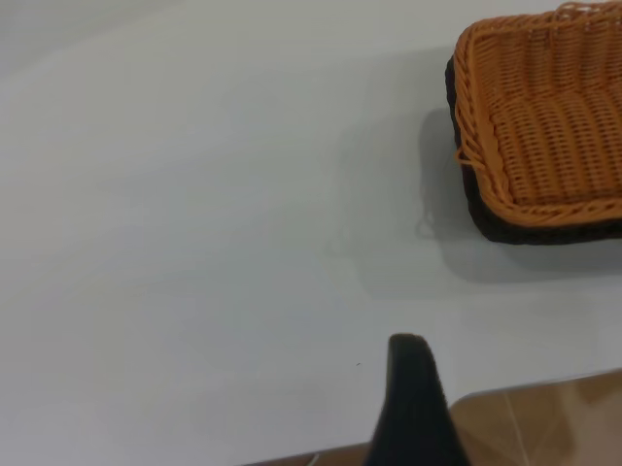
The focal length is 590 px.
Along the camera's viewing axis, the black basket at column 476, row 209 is 50.0 centimetres out.
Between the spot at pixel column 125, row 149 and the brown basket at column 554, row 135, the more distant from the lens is the spot at pixel column 125, row 149.
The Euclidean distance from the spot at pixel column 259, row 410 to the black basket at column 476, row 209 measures 25.7 centimetres.
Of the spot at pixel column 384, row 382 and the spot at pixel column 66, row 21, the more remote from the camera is the spot at pixel column 66, row 21.
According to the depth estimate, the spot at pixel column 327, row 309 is 56.2 centimetres from the camera.
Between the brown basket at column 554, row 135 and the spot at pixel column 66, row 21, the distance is 56.5 centimetres.
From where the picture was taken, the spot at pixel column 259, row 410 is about 52.6 centimetres away.
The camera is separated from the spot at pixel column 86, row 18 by 71.5 centimetres.
